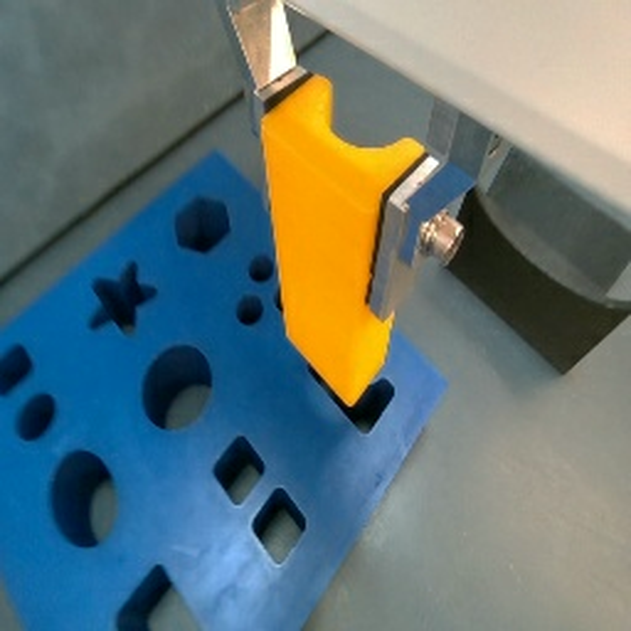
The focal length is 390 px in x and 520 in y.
The distance between the lens and pixel 33,356 is 243 mm.
The distance from the camera to pixel 459,425 is 283 mm.
In camera coordinates, pixel 380,504 has a depth of 260 mm.
Looking through the camera, pixel 161,122 is about 368 mm away.
